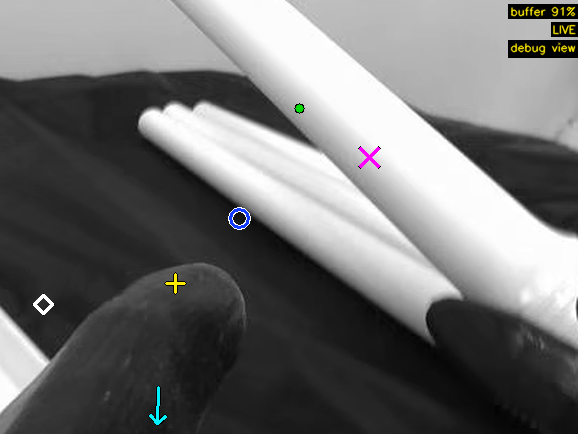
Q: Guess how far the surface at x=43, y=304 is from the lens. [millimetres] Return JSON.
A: {"value_mm": 277}
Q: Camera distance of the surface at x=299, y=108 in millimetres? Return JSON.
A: {"value_mm": 218}
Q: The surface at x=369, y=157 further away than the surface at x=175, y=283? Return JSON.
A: {"value": true}
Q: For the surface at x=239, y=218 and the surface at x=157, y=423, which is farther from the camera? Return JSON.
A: {"value": "surface at x=239, y=218"}
